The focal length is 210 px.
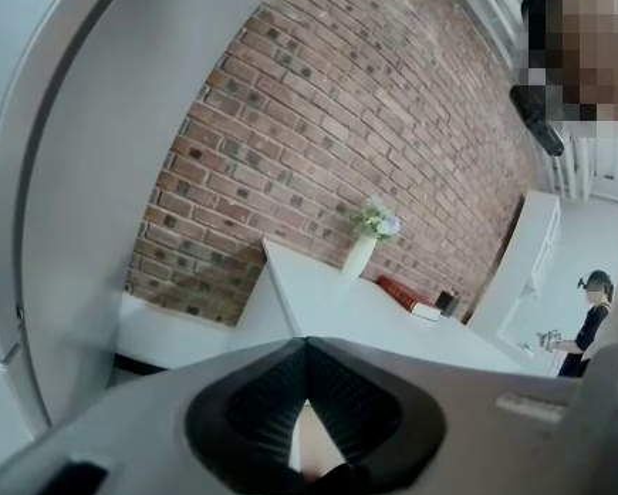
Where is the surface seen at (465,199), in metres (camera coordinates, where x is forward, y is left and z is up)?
(1.097, -0.926, 0.273)

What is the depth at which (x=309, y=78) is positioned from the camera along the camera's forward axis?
62.0 cm

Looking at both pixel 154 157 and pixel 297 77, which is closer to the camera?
pixel 154 157

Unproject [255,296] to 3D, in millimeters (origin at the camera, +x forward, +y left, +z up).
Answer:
(656, 170, -156)

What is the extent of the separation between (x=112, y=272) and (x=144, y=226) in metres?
0.24

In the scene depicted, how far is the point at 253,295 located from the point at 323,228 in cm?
36.4

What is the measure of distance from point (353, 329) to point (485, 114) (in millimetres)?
1487

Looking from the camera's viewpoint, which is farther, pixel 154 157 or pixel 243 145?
pixel 243 145

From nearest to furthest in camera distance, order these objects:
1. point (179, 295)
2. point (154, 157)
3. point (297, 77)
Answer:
1. point (154, 157)
2. point (297, 77)
3. point (179, 295)

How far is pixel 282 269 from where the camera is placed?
56.5cm

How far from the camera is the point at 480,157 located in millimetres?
1049

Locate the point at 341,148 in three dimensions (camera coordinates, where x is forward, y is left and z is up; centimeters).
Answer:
(74.9, -12.4, 36.8)

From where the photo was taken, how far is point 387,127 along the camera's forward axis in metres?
0.78

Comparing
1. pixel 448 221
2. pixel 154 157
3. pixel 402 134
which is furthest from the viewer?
pixel 448 221

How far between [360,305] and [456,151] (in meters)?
1.00

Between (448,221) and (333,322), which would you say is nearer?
(333,322)

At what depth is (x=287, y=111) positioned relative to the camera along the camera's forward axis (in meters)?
0.64

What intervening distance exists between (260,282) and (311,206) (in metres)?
0.33

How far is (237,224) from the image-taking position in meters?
0.71

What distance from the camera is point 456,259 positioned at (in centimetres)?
124.5

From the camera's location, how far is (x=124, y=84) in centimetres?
15.2

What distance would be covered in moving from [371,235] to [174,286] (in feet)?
2.44

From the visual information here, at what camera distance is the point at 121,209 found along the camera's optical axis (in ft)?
1.11
